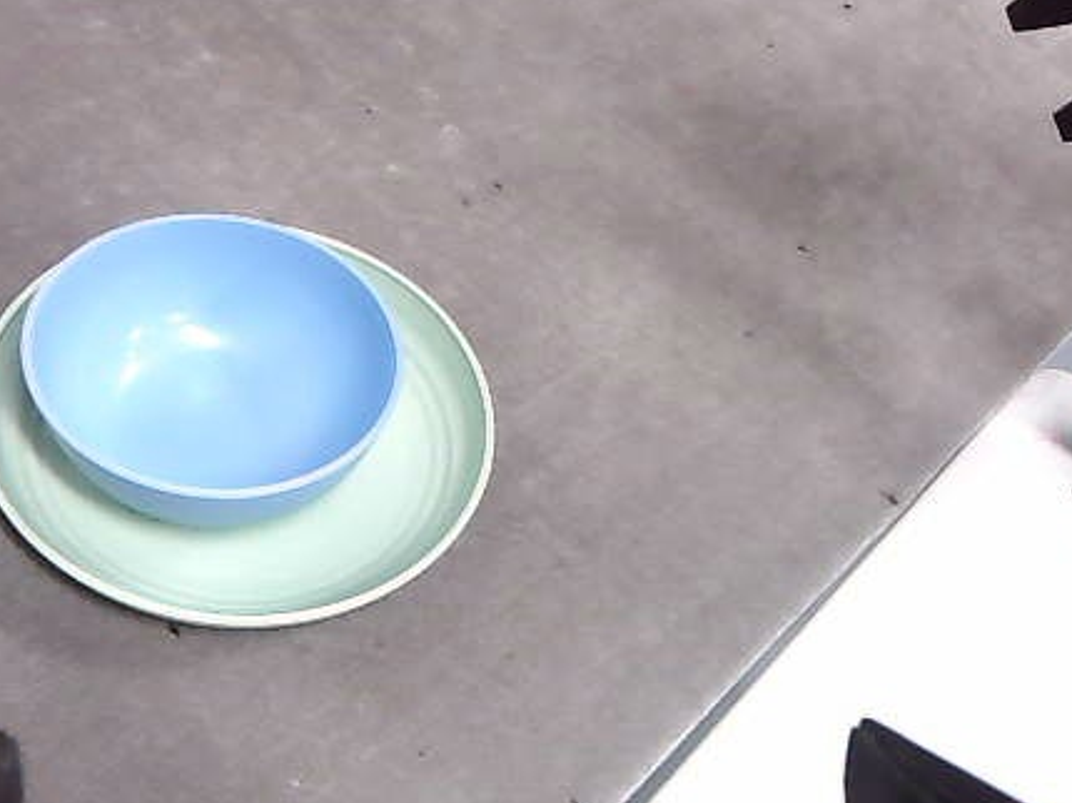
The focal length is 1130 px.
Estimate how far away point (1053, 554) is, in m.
0.511
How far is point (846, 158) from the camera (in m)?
0.660
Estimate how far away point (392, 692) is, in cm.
41.2
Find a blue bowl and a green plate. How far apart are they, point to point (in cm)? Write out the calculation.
Blue bowl: at (210, 365), depth ≈ 47.2 cm
Green plate: at (345, 552), depth ≈ 43.7 cm
Gap across the image ≈ 9.6 cm
Depth gap = 47.2 - 43.7 = 3.5 cm
Distance = sqrt(gap across the image^2 + depth gap^2) = sqrt(9.6^2 + 3.5^2) = 10.2 cm
